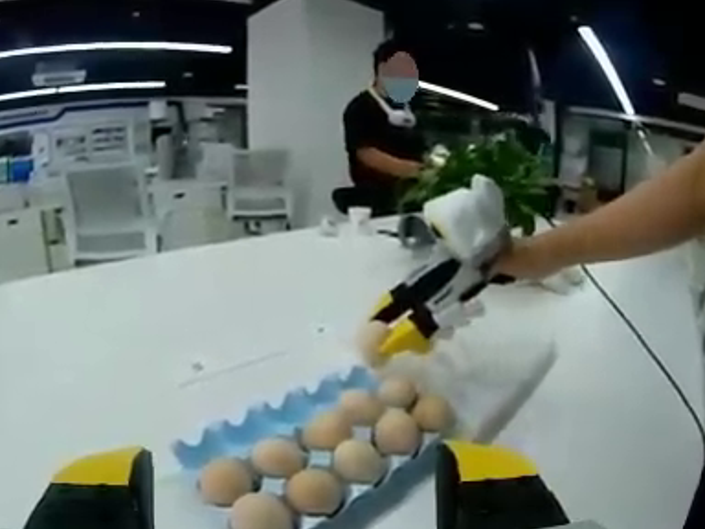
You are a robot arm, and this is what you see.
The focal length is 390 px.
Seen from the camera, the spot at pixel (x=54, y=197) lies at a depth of 2030 millimetres.
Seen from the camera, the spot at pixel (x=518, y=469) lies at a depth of 92 millimetres.
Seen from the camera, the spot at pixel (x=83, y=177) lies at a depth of 1547 millimetres.
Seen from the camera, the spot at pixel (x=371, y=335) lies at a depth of 418 millimetres.
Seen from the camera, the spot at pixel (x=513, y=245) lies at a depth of 401 millimetres.
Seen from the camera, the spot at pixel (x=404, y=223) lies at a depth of 1119 millimetres.
